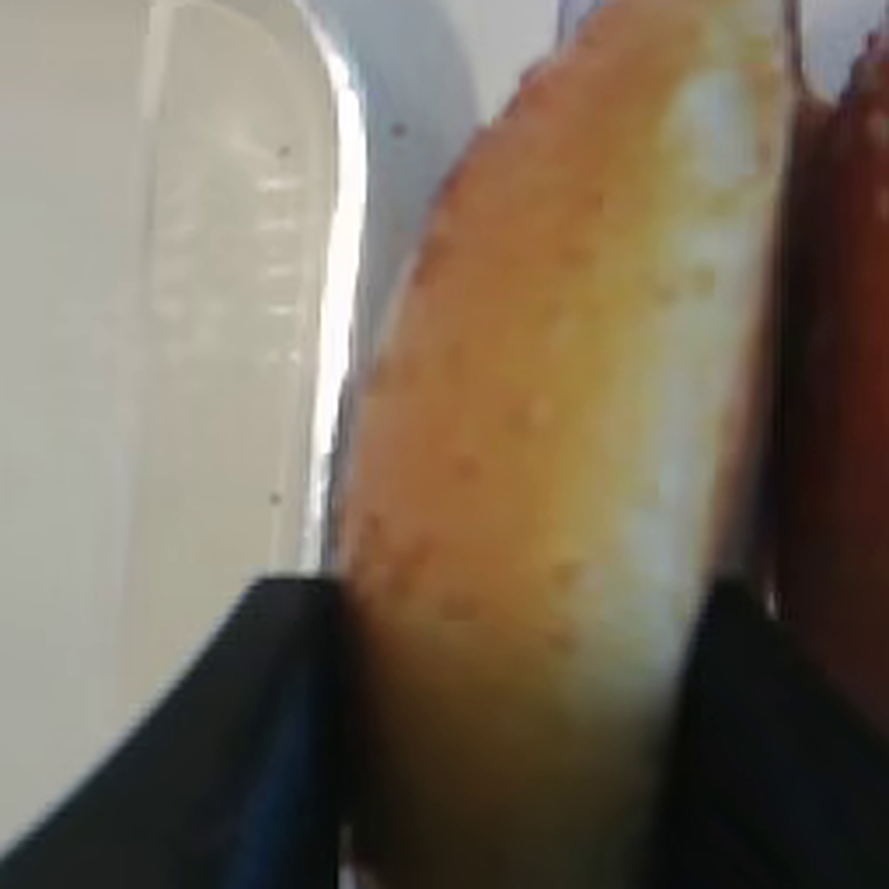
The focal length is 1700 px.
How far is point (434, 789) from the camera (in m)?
0.103
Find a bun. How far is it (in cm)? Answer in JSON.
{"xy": [566, 388], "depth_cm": 9.9}
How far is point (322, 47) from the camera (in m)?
0.203
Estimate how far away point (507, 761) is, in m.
0.100
